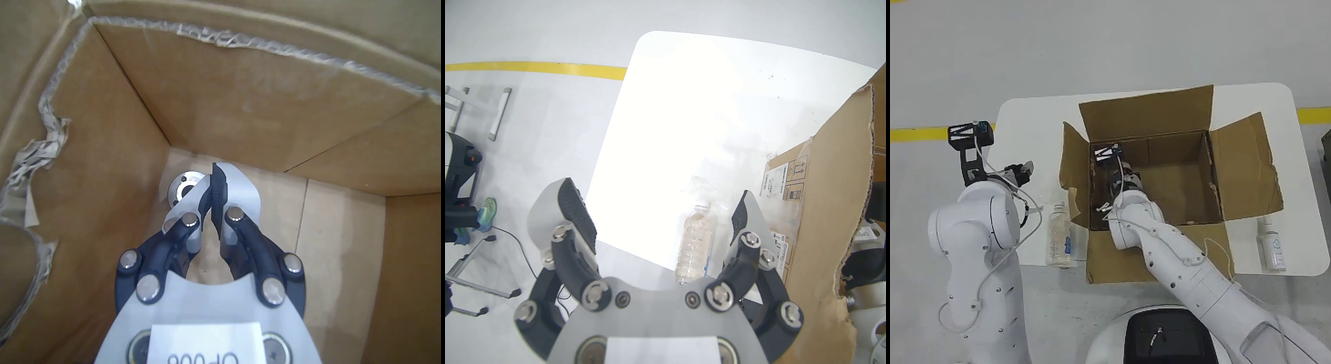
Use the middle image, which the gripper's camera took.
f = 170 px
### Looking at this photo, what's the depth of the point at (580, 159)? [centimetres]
113.8 centimetres

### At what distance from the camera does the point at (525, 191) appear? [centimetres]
120.4 centimetres

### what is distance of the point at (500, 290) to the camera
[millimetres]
1174 millimetres

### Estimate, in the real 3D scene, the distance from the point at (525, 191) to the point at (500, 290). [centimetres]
80.3 centimetres

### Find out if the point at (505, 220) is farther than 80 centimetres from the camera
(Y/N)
Y

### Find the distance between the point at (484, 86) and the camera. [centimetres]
142.7 centimetres

